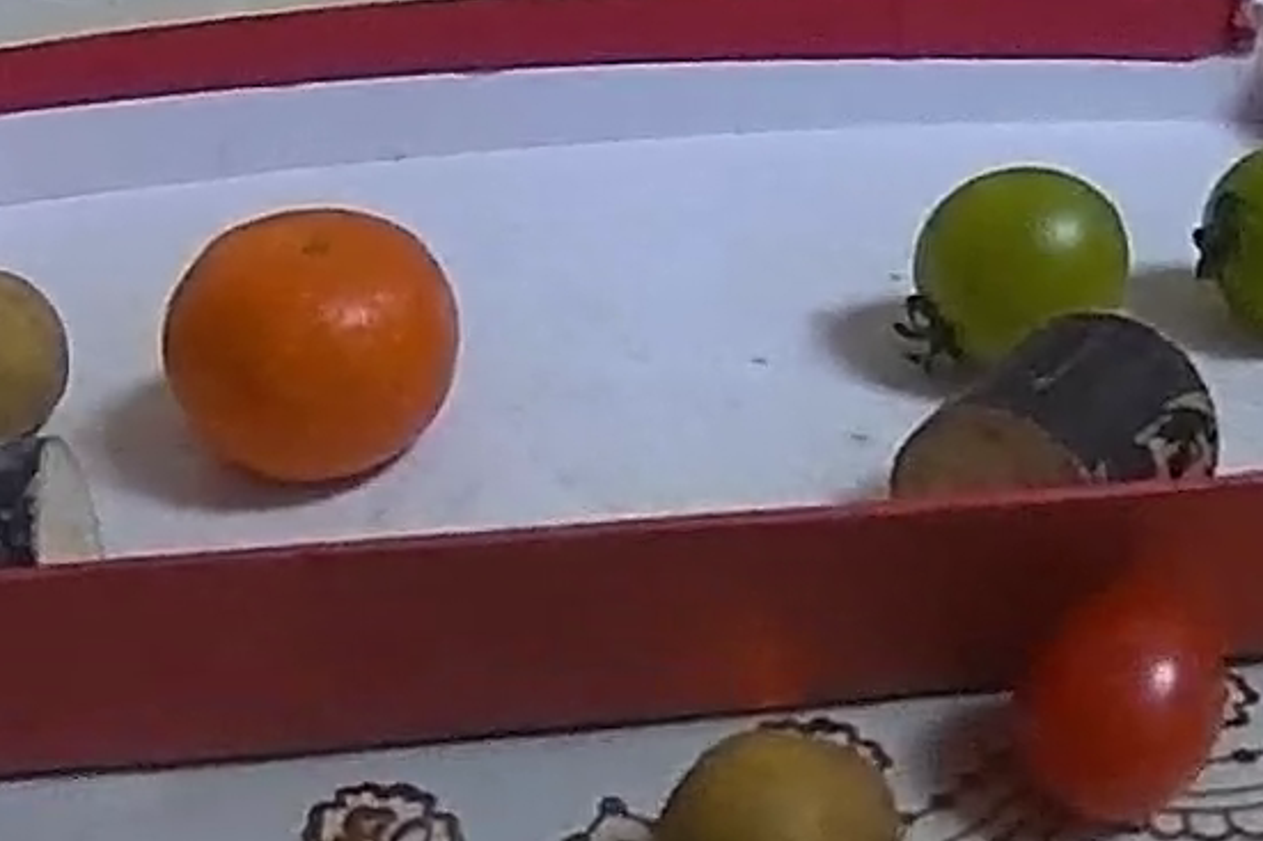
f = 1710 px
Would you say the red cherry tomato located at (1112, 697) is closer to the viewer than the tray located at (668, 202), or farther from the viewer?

closer

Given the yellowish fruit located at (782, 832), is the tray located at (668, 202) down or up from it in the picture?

up

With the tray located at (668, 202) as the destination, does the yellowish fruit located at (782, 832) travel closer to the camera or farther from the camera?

farther

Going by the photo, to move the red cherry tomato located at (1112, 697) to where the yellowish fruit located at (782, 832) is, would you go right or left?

left

